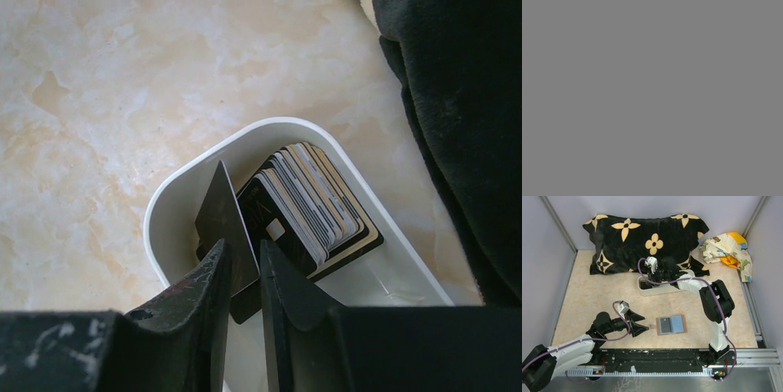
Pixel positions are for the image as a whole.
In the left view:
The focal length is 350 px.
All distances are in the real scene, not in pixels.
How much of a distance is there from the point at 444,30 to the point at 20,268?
0.301m

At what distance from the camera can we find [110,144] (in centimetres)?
26.7

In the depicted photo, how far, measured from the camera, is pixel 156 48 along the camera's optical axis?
0.924ft

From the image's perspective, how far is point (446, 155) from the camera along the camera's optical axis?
0.179 m

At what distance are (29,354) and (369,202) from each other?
0.148 meters

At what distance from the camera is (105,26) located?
292 millimetres

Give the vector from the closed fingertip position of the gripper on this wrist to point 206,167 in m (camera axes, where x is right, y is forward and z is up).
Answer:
(-0.021, 0.027, 0.036)

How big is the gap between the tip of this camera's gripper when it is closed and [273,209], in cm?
3.2

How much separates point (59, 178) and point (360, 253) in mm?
226

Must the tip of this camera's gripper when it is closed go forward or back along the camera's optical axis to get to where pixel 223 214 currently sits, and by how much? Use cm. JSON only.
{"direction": "forward", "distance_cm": 2.3}

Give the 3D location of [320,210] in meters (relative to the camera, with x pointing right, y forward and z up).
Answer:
(0.029, 0.173, -0.007)

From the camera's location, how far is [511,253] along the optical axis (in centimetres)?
17.7

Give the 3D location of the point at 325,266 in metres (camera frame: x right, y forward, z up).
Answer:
(0.035, 0.191, -0.038)

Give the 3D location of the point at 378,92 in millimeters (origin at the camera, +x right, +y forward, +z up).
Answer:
(84, 253, 74)

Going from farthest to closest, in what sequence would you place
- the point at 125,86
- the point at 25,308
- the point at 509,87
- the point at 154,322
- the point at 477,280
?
the point at 125,86, the point at 25,308, the point at 477,280, the point at 509,87, the point at 154,322

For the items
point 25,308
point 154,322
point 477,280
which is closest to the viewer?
point 154,322

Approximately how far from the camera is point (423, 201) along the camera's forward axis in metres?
0.233

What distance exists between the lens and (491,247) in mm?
183

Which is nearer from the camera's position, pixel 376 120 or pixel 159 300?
pixel 159 300

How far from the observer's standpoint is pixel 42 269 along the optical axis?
251 mm

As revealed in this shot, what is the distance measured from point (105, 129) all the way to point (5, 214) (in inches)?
3.91

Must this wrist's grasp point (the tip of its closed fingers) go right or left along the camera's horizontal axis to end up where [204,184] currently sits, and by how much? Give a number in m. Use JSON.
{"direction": "left", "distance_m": 0.024}

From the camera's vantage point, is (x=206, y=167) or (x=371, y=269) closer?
(x=206, y=167)

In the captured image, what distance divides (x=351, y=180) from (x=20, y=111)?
0.894 ft

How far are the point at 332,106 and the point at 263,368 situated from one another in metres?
0.183

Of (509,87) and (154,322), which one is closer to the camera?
(154,322)

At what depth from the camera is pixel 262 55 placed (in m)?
0.270
